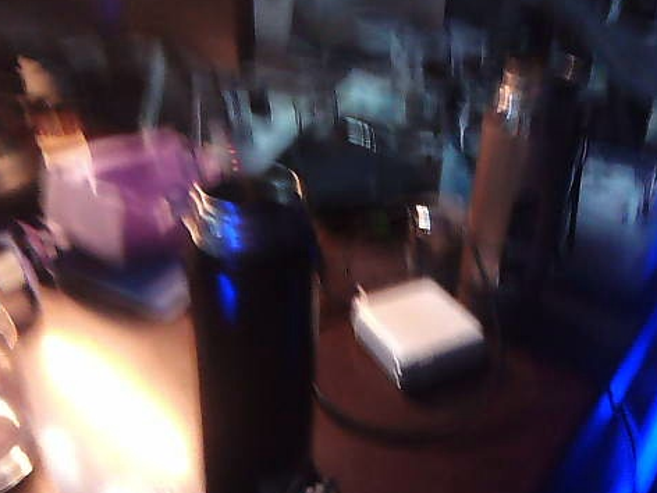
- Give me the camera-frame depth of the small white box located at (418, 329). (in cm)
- Maybe 48.2 cm.
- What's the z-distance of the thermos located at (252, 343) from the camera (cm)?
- 30.8 cm from the camera.
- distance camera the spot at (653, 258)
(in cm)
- 57.8 cm or so.
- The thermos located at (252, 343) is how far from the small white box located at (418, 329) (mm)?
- Roughly 204 mm.
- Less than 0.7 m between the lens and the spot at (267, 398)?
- yes
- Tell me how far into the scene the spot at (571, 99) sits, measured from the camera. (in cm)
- Estimated at 44.5 cm.
